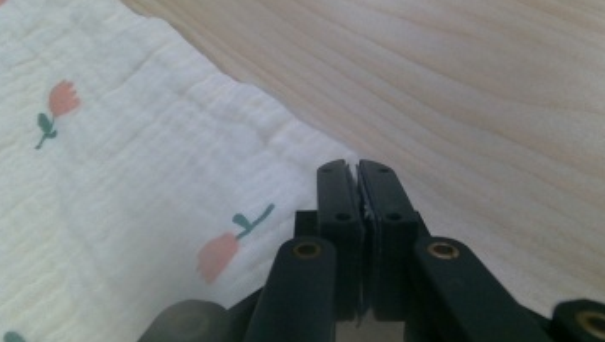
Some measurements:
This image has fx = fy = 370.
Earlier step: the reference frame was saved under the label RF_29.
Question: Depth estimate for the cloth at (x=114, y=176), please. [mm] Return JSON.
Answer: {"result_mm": 131}

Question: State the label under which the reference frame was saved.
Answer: The reference frame was saved under the label RF_29.

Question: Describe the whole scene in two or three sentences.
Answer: A black gripper reaches in from the bottom of the view, with its two fingers together. On the left lies a white cloth printed with pinkish-orange flowers with green stems, and on the right is a pale surface with a wood grain.

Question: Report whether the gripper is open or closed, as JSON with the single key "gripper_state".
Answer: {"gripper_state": "closed"}

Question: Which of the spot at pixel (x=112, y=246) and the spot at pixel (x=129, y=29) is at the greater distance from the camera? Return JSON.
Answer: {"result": "spot at pixel (x=129, y=29)"}

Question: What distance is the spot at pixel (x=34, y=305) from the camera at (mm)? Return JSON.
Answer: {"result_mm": 116}

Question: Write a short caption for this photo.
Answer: Robot gripper above a floral cloth

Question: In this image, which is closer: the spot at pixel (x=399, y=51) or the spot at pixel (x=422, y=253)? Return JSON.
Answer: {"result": "spot at pixel (x=422, y=253)"}

